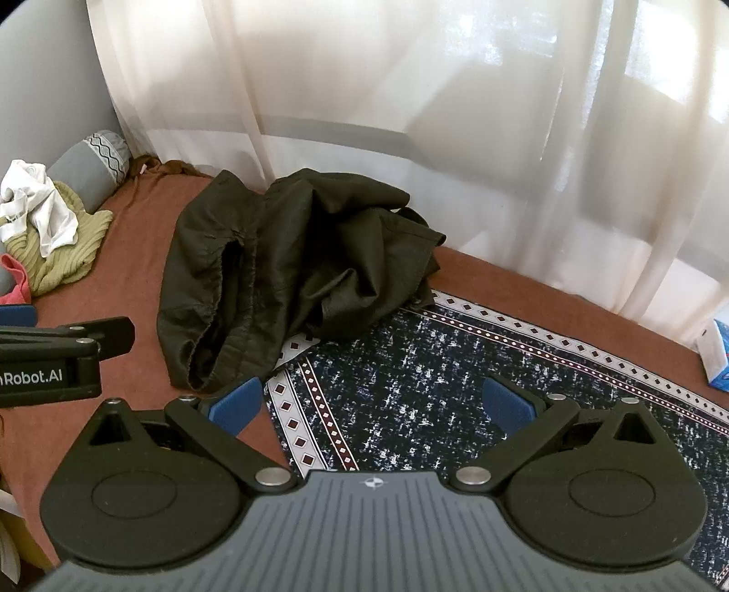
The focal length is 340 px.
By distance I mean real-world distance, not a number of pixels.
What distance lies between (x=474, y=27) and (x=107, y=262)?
0.604 metres

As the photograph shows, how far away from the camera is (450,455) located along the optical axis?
273 mm

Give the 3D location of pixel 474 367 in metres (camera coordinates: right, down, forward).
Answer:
(0.103, 0.062, 0.323)

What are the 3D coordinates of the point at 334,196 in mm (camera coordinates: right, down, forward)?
(-40, -119, 367)

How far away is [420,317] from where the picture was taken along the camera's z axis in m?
0.362

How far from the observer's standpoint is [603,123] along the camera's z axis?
25.5cm

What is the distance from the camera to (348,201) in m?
0.376

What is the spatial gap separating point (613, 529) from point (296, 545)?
0.051 m

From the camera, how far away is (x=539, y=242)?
0.396 meters

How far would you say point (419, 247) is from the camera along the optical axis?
35.8cm

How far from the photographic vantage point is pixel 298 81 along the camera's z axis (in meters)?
0.364

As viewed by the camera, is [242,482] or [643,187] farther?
[643,187]

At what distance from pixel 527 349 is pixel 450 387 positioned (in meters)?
0.099

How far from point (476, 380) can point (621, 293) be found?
0.269 m

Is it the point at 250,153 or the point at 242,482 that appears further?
the point at 250,153

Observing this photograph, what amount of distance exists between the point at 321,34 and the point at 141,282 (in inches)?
16.19

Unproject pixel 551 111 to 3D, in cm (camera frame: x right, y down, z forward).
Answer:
(18.3, -19.5, 27.1)

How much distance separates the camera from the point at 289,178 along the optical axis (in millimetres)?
471

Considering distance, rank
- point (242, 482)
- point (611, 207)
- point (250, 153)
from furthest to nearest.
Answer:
point (250, 153) > point (611, 207) > point (242, 482)

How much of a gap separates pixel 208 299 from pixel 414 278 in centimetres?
21.9

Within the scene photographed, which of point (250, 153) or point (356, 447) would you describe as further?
point (250, 153)

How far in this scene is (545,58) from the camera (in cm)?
23.1

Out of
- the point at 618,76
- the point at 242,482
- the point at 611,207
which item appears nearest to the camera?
the point at 242,482
